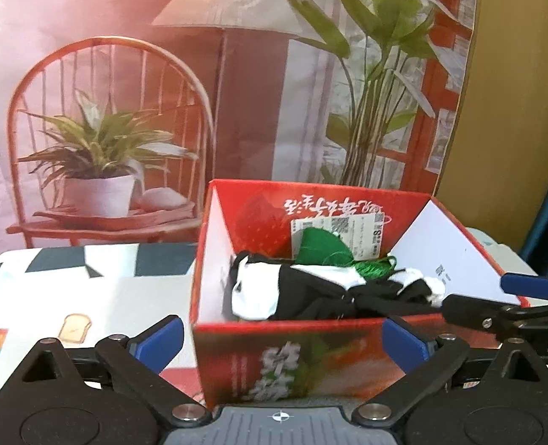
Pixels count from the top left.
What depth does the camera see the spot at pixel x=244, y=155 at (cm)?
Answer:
56.5
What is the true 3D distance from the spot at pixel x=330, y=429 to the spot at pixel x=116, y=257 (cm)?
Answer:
45.6
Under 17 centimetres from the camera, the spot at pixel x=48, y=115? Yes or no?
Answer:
no
